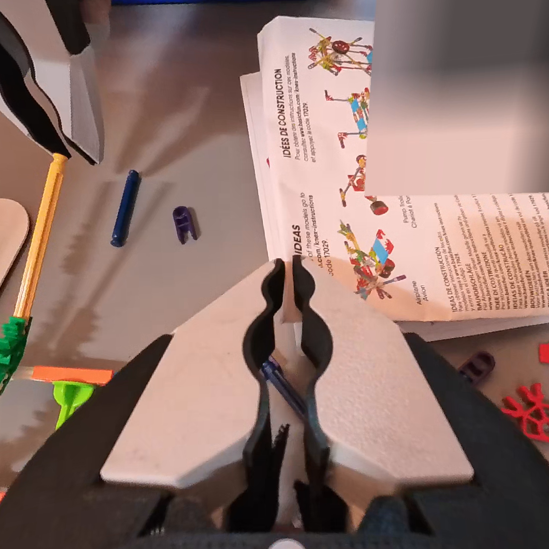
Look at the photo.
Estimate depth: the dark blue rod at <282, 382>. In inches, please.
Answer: Roughly 6.8 inches.
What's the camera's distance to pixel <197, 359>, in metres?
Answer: Depth: 0.087 metres.
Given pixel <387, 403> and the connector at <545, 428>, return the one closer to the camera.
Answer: It's pixel <387, 403>.
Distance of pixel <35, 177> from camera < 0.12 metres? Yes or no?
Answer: no
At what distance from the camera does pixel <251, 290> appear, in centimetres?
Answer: 11.2 centimetres.
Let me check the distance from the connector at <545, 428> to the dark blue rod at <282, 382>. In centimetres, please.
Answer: About 11.3 centimetres apart.
